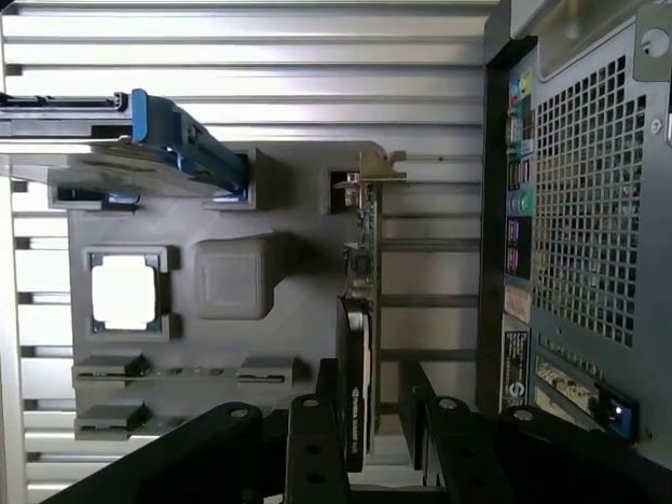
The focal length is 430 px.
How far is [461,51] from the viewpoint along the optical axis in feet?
0.946

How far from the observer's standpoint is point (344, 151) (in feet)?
0.949

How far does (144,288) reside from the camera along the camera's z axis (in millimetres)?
282

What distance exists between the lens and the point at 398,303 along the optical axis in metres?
0.301

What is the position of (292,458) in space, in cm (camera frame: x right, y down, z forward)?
(-0.8, 4.0, 8.2)

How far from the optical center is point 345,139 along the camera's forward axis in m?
0.294

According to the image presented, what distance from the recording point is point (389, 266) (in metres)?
0.300

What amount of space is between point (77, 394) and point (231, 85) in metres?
0.245

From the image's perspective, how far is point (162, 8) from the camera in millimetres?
290

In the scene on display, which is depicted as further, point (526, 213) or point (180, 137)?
point (526, 213)

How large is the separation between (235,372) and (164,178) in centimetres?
14.6

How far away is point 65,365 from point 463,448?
317 millimetres

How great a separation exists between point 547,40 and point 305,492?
25.2 cm

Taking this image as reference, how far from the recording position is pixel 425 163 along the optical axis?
294mm

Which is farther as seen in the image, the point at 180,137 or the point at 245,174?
the point at 245,174

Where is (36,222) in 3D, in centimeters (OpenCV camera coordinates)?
(-21.4, -2.1, 30.0)

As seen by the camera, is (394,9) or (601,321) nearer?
(601,321)

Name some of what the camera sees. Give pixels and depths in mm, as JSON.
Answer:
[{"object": "grey holder", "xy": [235, 276], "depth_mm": 152}, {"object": "gpu", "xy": [361, 274], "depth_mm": 224}]
